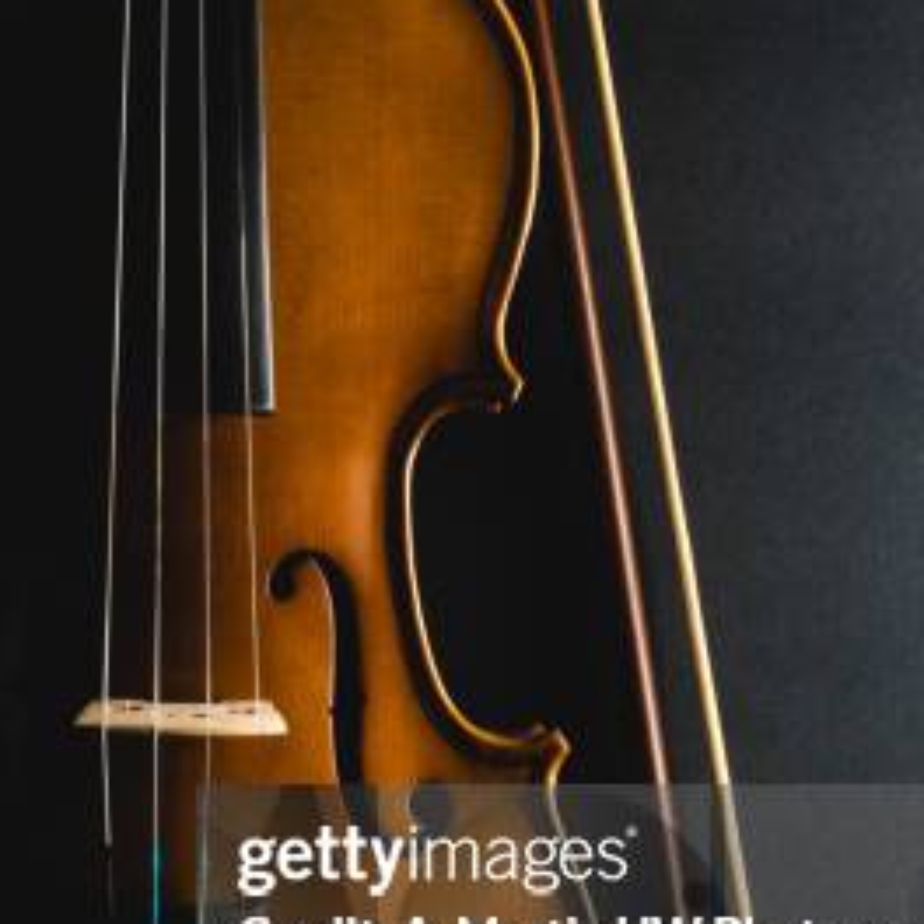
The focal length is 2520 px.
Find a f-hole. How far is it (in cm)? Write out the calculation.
Position in the image: (341, 652)
Edges: (309, 547), (362, 782)
Size in pixels = sqrt((362 - 309)^2 + (782 - 547)^2) = 241 px
Actual size ≈ 5.8 cm
Distance from the camera = focal length * actual size / size in pixels = 2520 * 5.8 / 241 = 60.6 cm
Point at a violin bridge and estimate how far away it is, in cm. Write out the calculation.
Position in the image: (183, 719)
Edges: (78, 712), (285, 722)
Size in pixels = sqrt((285 - 78)^2 + (722 - 712)^2) = 207 px
Actual size ≈ 4.9 cm
Distance from the camera = focal length * actual size / size in pixels = 2520 * 4.9 / 207 = 59.7 cm
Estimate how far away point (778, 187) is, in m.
0.749
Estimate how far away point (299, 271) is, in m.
0.635
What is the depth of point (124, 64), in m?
0.627
